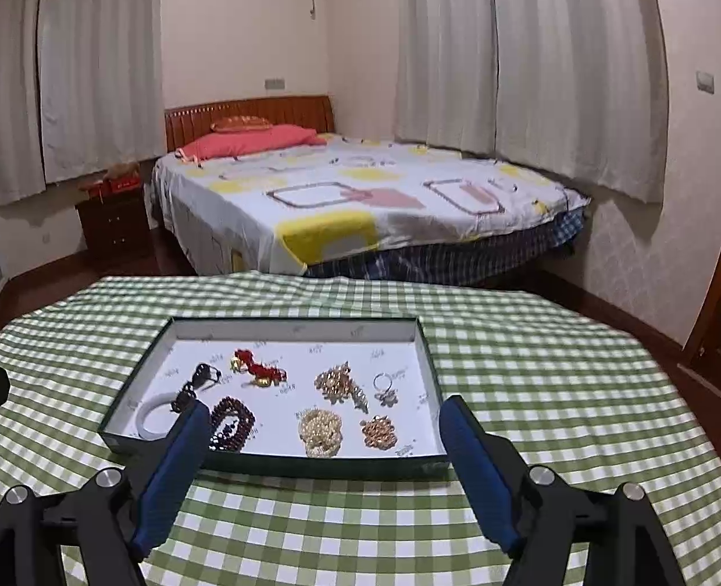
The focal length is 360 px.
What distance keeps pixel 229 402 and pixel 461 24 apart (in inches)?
80.02

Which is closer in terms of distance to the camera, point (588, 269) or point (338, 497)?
point (338, 497)

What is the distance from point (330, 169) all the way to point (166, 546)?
3.988ft

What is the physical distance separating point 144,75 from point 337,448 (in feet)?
8.38

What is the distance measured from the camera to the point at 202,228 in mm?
1088

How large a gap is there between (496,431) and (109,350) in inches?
20.04

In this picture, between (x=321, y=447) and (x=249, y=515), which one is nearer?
(x=249, y=515)

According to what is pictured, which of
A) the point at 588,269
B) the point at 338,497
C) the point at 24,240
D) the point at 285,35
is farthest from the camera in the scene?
the point at 285,35

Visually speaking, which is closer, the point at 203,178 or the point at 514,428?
the point at 514,428

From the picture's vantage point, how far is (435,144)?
75.60 inches

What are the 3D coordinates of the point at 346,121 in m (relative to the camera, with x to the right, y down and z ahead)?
(-0.087, -1.395, 2.674)

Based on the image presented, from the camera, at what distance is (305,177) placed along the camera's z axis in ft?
3.55

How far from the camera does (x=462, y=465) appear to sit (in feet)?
0.32

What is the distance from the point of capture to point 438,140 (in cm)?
189.3

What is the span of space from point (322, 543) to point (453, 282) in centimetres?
84.8

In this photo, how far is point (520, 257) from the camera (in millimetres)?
1171

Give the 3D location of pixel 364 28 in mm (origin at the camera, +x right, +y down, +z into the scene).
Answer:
(94, -1975, 2123)

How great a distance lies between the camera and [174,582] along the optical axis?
0.17 m

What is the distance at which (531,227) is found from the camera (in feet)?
3.71

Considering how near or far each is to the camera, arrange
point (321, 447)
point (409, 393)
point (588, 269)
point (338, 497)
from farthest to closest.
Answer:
point (588, 269)
point (409, 393)
point (321, 447)
point (338, 497)

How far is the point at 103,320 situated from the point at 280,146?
1.88 m

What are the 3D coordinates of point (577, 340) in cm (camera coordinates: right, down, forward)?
(33.0, 6.5, 46.3)

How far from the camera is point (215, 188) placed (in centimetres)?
98.2
